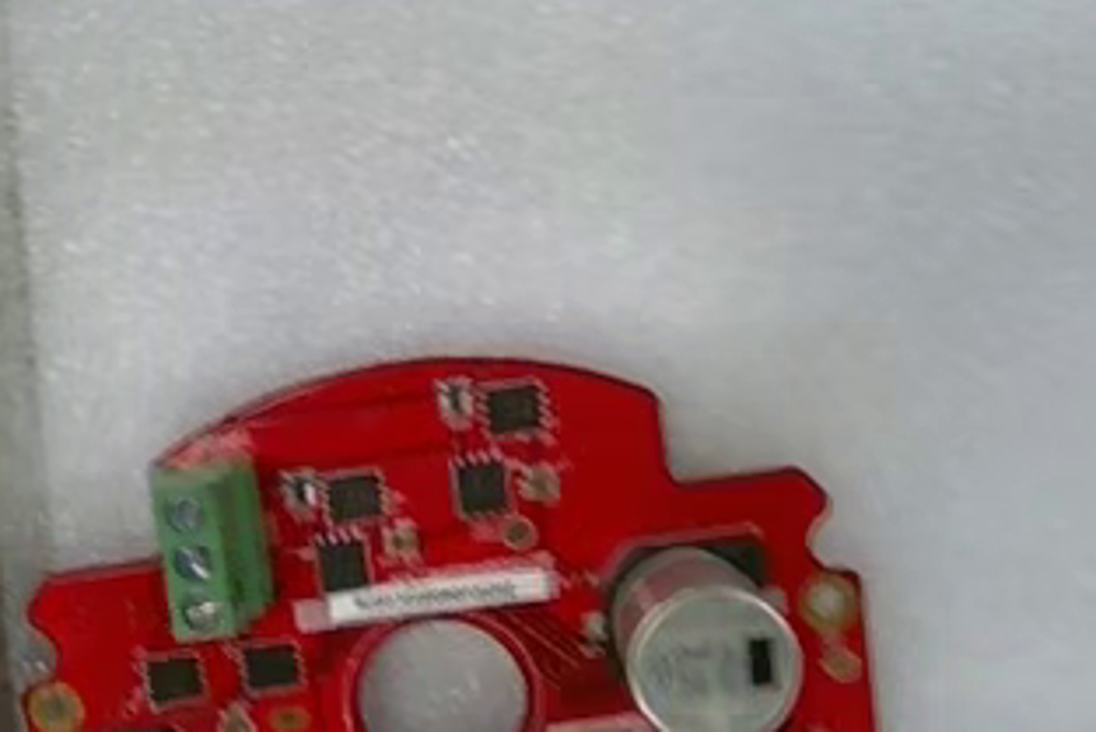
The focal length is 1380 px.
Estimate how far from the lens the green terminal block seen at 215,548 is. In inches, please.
Around 6 in.
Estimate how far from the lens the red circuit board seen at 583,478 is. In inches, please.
Around 6 in.
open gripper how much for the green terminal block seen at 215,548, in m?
Roughly 0.01 m.
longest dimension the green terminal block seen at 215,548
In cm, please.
Somewhere around 2 cm.
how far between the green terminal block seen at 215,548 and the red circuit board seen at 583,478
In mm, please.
Straight line: 39 mm.
